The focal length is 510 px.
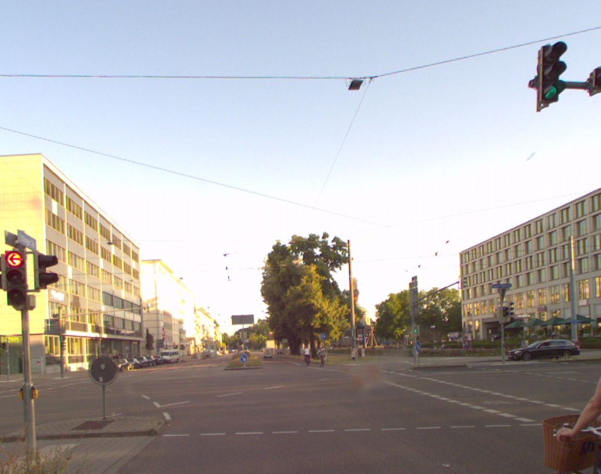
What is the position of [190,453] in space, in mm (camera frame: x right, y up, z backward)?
(-1690, -3249, -7330)

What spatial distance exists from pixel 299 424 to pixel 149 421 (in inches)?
126

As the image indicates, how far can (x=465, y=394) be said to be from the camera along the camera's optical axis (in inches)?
619

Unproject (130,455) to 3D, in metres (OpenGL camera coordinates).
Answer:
(-2.58, -3.22, -7.14)

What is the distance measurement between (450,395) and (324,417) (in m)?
5.69

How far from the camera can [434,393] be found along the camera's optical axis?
52.3ft

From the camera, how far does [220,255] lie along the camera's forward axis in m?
21.6

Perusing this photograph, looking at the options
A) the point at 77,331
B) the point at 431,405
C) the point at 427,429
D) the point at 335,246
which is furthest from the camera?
the point at 335,246

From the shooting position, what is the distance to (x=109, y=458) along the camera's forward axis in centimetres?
680

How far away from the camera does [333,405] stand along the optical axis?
1363 centimetres

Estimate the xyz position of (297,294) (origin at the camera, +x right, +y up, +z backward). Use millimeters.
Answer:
(-497, -6673, -60503)

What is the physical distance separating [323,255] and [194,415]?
5699cm

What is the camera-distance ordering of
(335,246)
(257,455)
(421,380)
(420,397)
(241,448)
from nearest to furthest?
(257,455), (241,448), (420,397), (421,380), (335,246)

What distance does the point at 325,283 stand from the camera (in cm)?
6922

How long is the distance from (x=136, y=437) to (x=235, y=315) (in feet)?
121

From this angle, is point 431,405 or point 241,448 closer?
point 241,448

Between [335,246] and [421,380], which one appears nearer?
[421,380]

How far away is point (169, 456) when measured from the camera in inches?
275

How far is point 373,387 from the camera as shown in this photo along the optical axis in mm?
18293

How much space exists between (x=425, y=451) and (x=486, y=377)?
573 inches

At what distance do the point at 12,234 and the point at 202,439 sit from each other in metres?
4.56

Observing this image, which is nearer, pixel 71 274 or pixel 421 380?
pixel 421 380

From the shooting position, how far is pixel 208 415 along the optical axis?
1173cm
